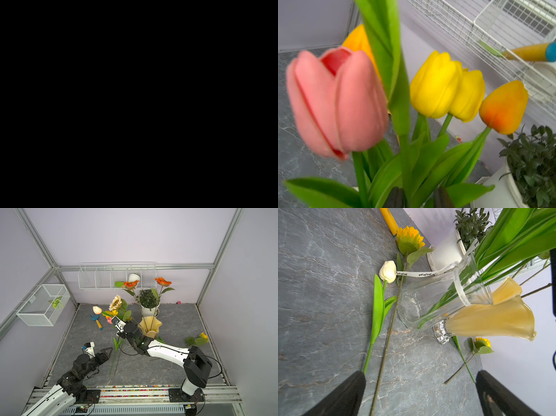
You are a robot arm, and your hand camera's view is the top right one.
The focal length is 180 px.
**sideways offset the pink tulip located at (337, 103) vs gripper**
left: 27 mm

